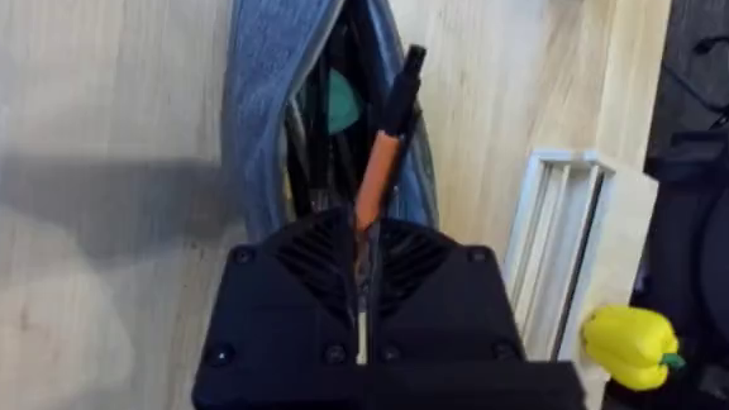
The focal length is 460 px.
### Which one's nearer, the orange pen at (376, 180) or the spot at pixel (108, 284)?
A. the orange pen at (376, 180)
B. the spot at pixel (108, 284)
A

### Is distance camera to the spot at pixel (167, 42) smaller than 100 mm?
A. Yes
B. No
B

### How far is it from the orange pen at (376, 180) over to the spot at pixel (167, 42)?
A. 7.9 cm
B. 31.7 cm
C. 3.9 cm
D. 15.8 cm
D

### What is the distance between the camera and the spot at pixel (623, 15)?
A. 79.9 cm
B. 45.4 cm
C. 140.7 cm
B

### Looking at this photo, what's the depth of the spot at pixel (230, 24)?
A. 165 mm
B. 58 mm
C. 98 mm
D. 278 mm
D

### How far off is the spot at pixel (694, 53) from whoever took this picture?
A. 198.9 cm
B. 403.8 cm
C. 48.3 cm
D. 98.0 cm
A

